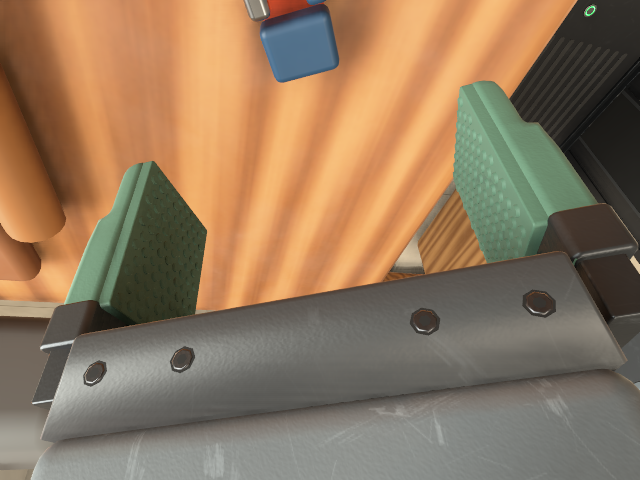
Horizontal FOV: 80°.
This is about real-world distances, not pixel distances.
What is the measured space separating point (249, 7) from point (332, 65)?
0.150ft

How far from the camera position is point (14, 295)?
376mm

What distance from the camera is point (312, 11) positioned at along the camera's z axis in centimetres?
17.0

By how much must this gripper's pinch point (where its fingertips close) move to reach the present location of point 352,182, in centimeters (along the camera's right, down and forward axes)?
(2.7, -1.9, 15.4)

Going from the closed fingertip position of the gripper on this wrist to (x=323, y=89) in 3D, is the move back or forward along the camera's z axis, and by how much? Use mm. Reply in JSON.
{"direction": "forward", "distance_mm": 93}

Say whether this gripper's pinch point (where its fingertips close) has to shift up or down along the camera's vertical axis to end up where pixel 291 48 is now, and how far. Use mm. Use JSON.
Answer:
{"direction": "up", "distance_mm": 66}

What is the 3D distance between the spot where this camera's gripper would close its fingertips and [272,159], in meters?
0.139

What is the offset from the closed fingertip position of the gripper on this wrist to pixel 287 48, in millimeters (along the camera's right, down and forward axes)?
(-13, -66, 49)

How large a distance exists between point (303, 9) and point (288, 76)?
0.097 ft

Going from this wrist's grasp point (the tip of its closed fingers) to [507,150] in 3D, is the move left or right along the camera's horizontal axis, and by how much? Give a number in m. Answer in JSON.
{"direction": "right", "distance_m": 0.047}

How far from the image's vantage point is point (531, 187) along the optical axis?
8.2cm

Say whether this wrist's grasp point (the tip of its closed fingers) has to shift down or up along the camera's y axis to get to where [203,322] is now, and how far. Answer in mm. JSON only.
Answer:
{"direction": "down", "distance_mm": 40}

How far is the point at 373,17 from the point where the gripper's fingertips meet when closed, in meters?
0.113

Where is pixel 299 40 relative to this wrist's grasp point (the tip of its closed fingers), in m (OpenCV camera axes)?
(-0.007, -0.068, 0.046)

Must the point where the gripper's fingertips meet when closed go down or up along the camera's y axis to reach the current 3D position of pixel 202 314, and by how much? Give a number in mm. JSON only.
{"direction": "down", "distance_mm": 38}

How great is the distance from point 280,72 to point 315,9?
32 millimetres

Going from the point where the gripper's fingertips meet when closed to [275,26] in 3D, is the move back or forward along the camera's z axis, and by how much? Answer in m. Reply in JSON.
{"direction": "forward", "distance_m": 0.043}

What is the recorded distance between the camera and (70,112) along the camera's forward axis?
0.731 feet

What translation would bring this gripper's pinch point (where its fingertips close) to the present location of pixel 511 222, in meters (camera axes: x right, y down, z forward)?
(0.046, 0.020, -0.043)

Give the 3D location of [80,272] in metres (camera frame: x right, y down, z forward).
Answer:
(-0.061, 0.008, 0.097)
